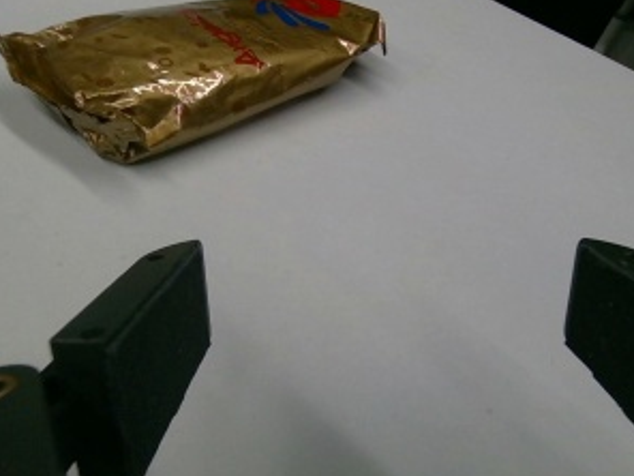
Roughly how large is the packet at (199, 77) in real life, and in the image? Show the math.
Physical size ≈ 14.4 cm
Edges: (37, 94), (355, 61)
Size in pixels = √((355 − 37)² + (94 − 61)²) = 320 px
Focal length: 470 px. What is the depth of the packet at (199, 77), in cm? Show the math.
Depth = focal length × physical size / size in pixels = 470 × 14.4 / 320 = 21.1 cm
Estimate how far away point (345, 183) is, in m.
0.214
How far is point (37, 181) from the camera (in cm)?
17.7
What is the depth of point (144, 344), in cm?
7.0
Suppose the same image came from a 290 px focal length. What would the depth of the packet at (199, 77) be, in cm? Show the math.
Depth = focal length × physical size / size in pixels = 290 × 14.4 / 320 = 13.1 cm
